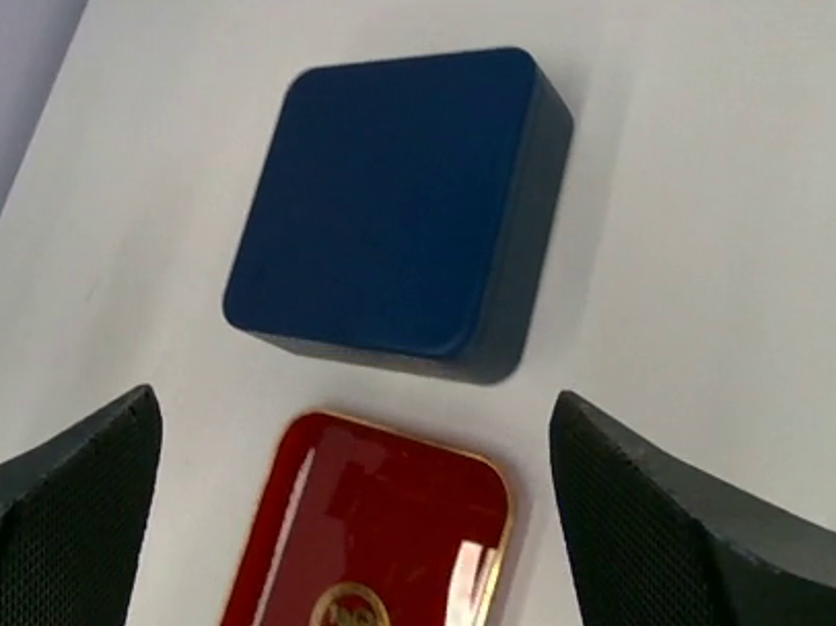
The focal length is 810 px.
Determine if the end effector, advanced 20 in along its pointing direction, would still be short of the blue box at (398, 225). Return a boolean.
false
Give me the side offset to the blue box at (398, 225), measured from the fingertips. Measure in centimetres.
right by 2 cm
